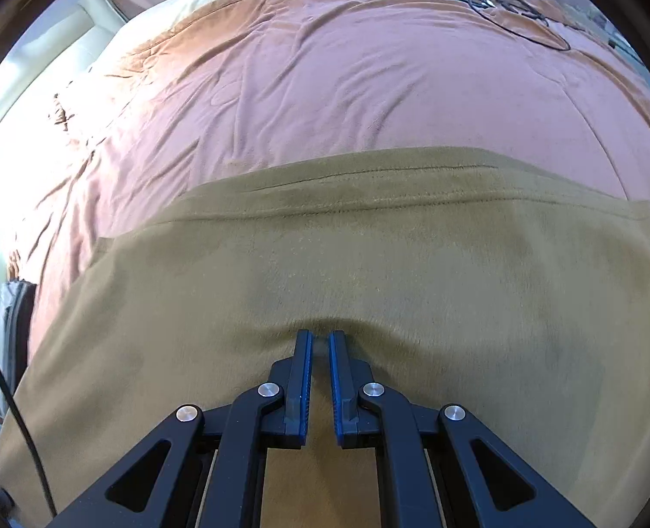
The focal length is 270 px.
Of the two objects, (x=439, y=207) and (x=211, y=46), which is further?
(x=211, y=46)

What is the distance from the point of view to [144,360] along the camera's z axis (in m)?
0.158

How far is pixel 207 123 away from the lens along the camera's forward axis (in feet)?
1.018

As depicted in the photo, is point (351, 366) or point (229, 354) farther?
point (229, 354)

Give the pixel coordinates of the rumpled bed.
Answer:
[323, 87]

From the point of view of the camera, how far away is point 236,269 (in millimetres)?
160

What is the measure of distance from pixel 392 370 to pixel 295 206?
108 millimetres

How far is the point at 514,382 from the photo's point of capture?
94 millimetres

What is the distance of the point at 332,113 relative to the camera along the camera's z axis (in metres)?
0.251

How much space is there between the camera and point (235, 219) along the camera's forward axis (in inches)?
6.72

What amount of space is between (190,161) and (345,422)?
0.317 m

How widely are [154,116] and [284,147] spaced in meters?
0.365

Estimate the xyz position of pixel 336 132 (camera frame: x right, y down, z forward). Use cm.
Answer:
(1.1, -12.3, 23.3)

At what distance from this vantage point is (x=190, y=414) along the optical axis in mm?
68

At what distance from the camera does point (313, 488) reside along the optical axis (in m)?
0.105

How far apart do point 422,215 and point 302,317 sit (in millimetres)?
84

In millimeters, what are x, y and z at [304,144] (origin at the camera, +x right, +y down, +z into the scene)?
(-19, -112, 236)
